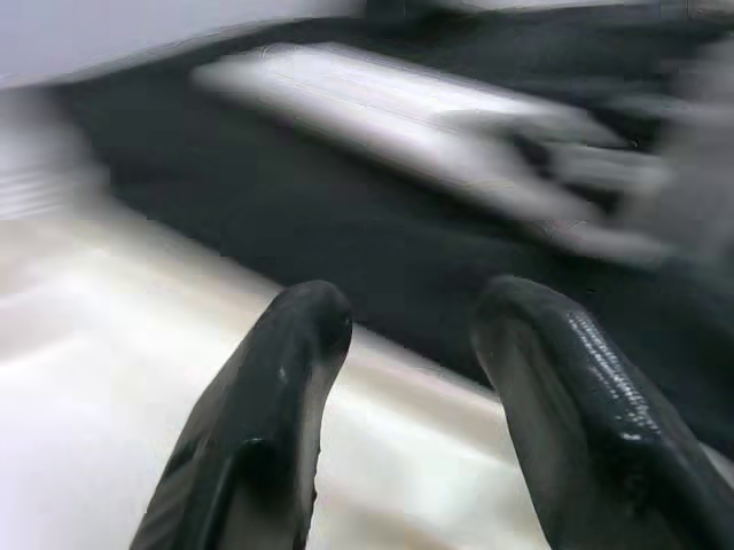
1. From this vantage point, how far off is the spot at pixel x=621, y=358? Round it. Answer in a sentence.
It's 0.06m away.
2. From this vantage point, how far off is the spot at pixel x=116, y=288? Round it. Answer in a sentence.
It's 0.25m away.
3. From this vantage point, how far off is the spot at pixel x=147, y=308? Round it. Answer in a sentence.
It's 0.24m away.
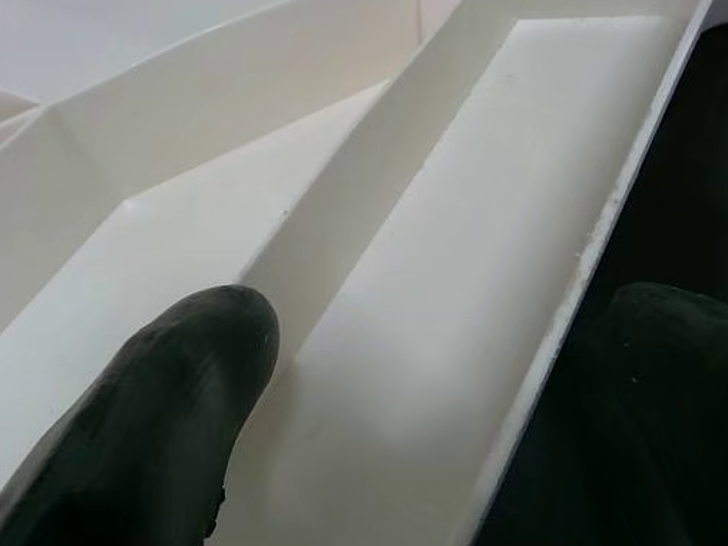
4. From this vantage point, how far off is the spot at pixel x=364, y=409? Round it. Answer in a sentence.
It's 0.14m away.
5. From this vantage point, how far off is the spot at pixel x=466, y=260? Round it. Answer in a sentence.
It's 0.16m away.
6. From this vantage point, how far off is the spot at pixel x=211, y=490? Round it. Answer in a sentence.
It's 0.08m away.
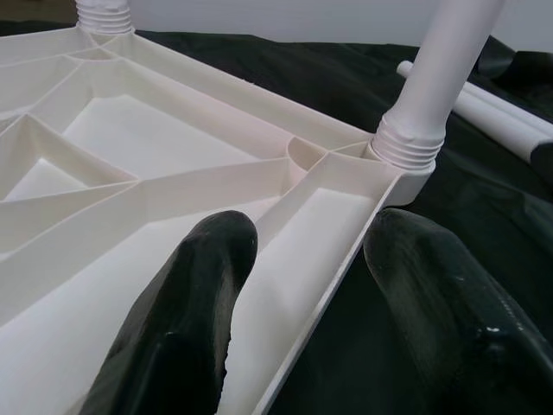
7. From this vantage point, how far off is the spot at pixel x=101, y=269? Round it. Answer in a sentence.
It's 0.18m away.
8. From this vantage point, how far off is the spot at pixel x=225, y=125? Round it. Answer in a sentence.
It's 0.28m away.
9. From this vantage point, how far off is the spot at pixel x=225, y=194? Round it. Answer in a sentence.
It's 0.23m away.
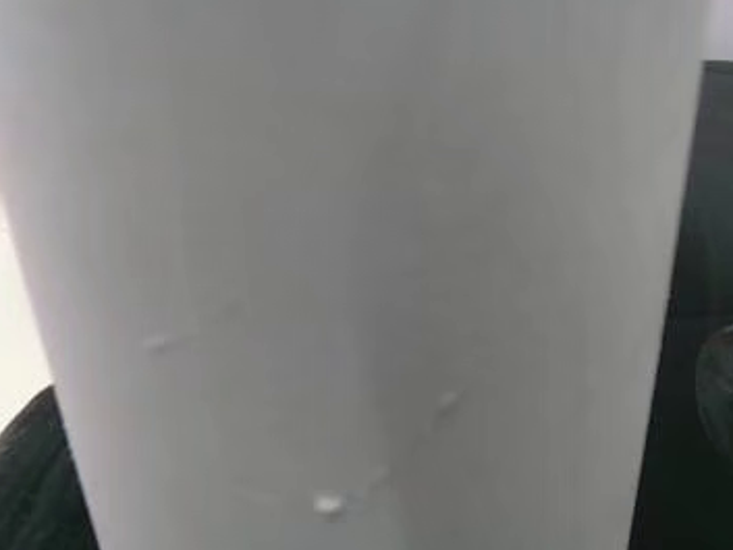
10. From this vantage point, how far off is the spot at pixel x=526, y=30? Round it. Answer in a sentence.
It's 0.05m away.
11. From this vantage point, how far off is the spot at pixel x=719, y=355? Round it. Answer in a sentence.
It's 0.09m away.
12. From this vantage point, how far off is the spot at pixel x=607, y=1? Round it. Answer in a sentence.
It's 0.05m away.
